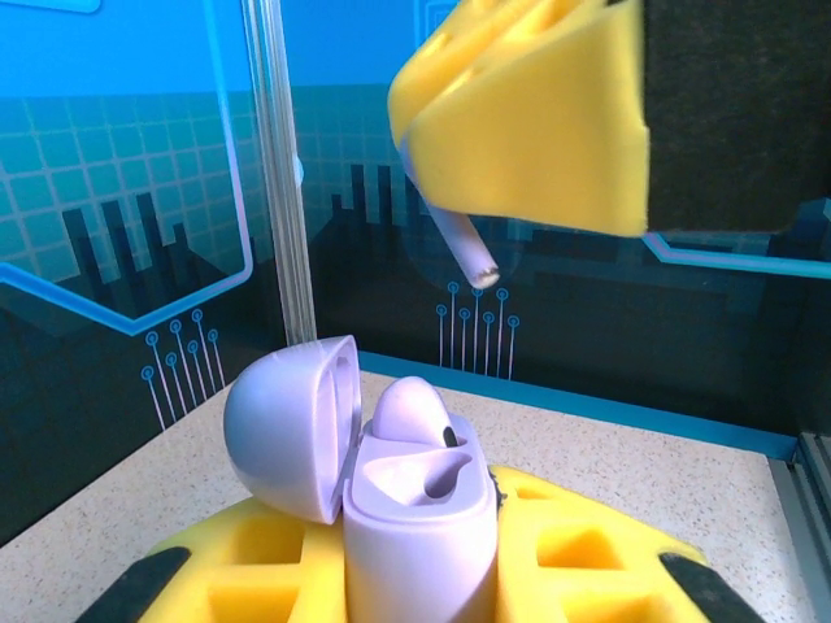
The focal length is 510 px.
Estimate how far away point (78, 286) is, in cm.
52.7
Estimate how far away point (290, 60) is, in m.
0.702
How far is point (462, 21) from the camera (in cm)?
9.1
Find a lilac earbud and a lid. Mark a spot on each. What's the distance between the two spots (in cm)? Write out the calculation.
Lilac earbud: at (410, 412), depth ≈ 8.0 cm
Lid: at (292, 408), depth ≈ 6.7 cm
Difference in the image plane ≈ 1.6 cm
Depth difference = 8.0 - 6.7 = 1.3 cm
Distance = sqrt(difference in the image plane^2 + depth difference^2) = sqrt(1.6^2 + 1.3^2) = 2.1 cm
